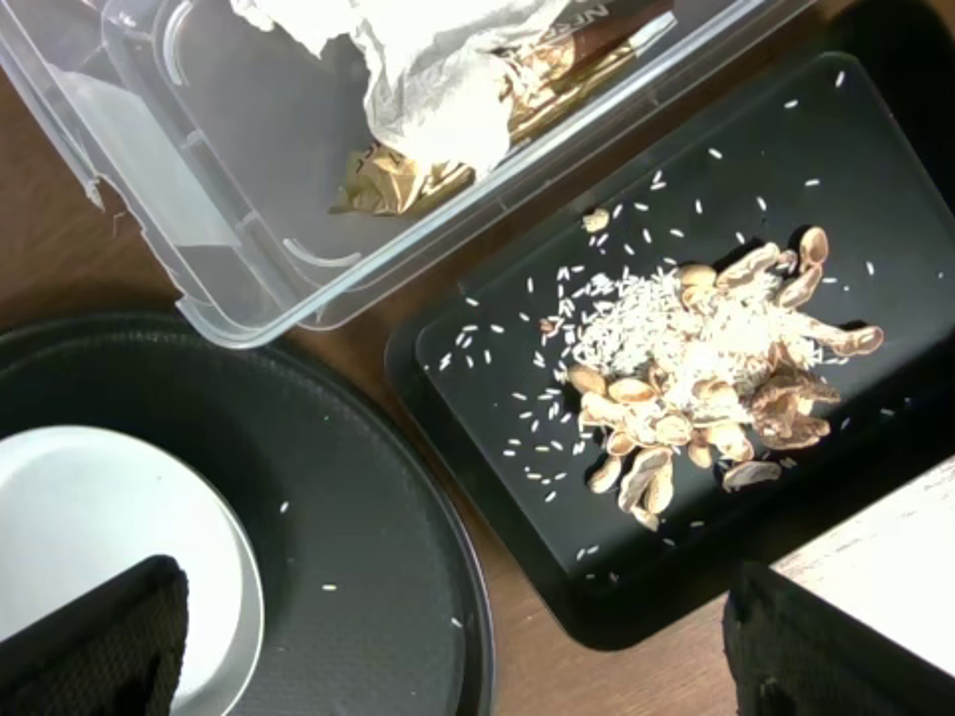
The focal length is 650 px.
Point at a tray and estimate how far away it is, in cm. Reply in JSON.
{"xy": [888, 128], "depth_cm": 30.0}
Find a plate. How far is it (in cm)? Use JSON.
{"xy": [70, 500], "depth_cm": 34.3}
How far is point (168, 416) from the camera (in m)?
0.338
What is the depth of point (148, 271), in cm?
33.2
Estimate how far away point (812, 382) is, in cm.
30.4
